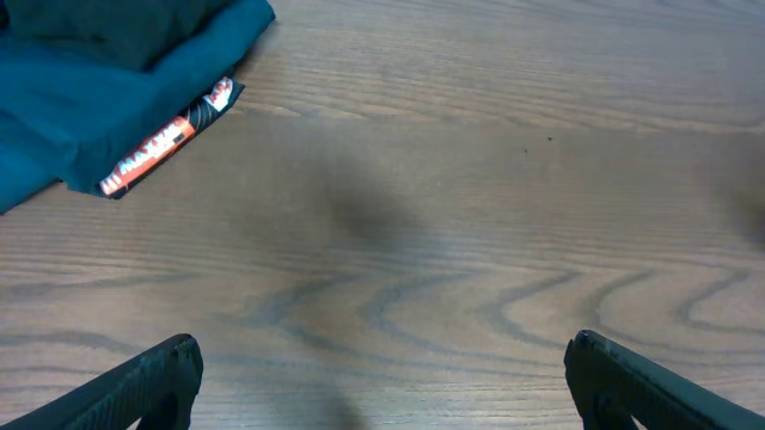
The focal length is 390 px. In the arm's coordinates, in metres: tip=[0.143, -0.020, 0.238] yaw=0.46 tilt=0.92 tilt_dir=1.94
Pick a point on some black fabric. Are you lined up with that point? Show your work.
Black fabric: pixel (123, 31)
Where the gripper would land if it went straight down: (346, 388)
Error right in the picture ≈ -0.195 m
Error up in the picture ≈ 0.252 m
Picture right, in the arm's axes = (cos(yaw), sin(yaw)) = (cos(0.46), sin(0.46)) = (0.896, 0.444)
Picture up, in the arm's axes = (-sin(yaw), cos(yaw)) = (-0.444, 0.896)
Move = error right * picture right + error up * picture up = -0.195 * (0.896, 0.444) + 0.252 * (-0.444, 0.896) = (-0.287, 0.139) m
Target = tip + move = (0.143, -0.020) + (-0.287, 0.139) = (-0.144, 0.119) m
Length of the move = sqrt((-0.287)^2 + 0.139^2) = 0.319 m
Lined up (within 0.02 m)? 0.319 >= 0.02, so no
